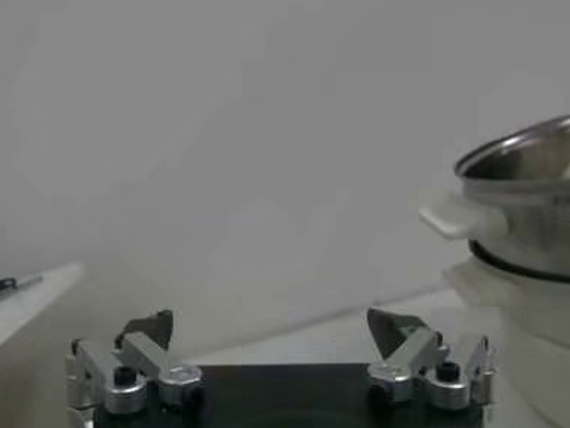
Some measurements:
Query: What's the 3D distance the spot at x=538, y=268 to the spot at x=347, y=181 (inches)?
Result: About 14.5 inches
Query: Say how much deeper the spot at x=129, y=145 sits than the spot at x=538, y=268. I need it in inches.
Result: About 13.1 inches
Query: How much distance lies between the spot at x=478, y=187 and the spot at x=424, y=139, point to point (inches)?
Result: About 13.0 inches
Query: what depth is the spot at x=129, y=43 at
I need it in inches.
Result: About 26.2 inches
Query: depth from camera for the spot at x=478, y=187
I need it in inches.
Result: About 15.1 inches
